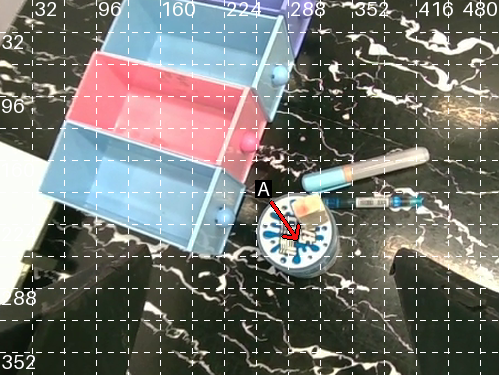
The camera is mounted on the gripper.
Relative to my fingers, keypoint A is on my right.
